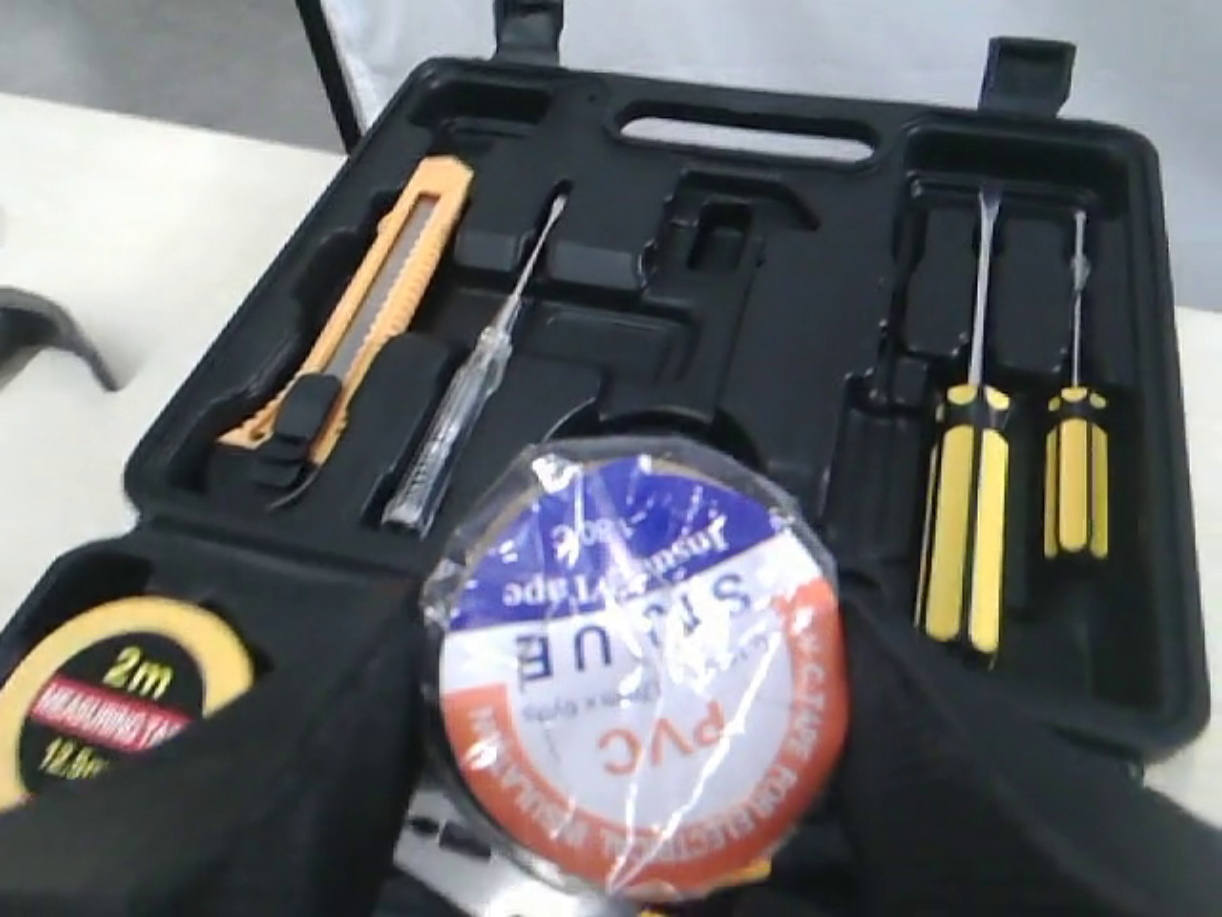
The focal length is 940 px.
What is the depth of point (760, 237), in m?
0.326
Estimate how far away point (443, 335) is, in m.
0.307
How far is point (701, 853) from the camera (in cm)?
6.1
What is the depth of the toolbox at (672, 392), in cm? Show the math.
Physical span ≈ 29.9 cm
Endpoints: (156, 419), (1177, 366)
Apparent span = √((1177 - 156)² + (419 - 366)²) = 1022 px
Distance = focal length · physical span / apparent span = 940 · 29.9 / 1022 = 27.5 cm
